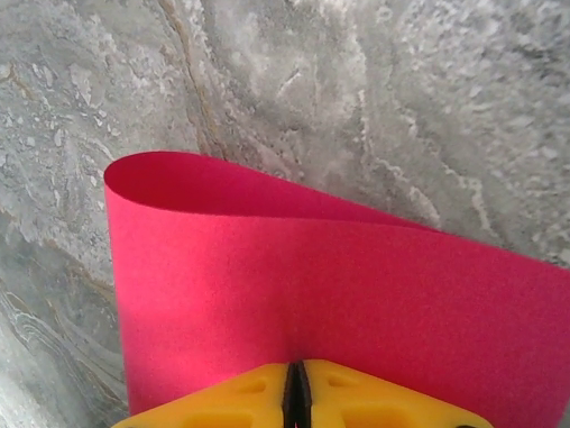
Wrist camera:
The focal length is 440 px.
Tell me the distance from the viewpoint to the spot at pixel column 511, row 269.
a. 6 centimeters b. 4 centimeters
a.
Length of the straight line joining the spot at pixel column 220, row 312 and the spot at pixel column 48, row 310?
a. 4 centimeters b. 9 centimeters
b.
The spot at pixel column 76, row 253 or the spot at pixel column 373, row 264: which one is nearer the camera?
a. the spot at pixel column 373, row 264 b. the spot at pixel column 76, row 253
a.
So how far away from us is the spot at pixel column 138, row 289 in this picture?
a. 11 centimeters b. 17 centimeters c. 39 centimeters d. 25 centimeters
a.
